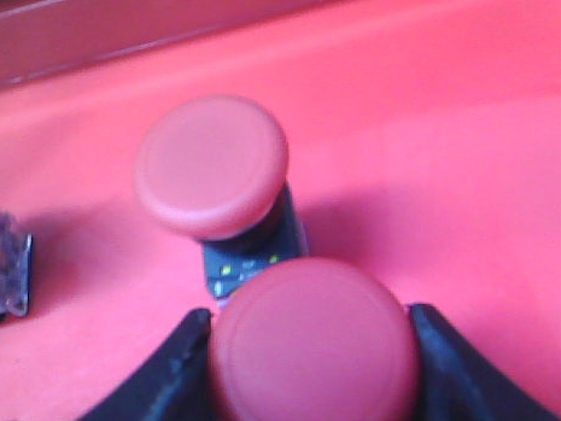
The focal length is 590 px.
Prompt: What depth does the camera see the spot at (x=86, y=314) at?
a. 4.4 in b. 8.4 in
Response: b

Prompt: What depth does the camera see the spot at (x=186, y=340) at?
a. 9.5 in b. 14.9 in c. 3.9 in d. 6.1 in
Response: c

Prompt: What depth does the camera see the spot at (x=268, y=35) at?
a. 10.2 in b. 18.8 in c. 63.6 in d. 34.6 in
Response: a

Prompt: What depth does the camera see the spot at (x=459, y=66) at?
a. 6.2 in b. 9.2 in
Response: b

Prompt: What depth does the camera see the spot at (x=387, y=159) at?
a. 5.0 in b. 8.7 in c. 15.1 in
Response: b

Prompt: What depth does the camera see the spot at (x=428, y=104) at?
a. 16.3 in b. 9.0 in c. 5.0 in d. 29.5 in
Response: b

